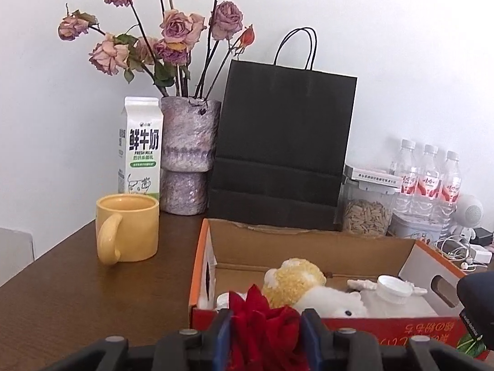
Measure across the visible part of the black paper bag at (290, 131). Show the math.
True size ≈ 24.9 cm
Endpoints: (220, 121), (347, 140)
Size in pixels = √((347 - 220)² + (140 - 121)²) = 128 px
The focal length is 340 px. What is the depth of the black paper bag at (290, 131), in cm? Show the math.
Depth = focal length × true size / size in pixels = 340 × 24.9 / 128 = 66.1 cm
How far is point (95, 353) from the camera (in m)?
0.083
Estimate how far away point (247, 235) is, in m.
0.464
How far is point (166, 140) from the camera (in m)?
0.627
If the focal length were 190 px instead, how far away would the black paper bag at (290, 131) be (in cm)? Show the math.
Depth = focal length × true size / size in pixels = 190 × 24.9 / 128 = 37.0 cm
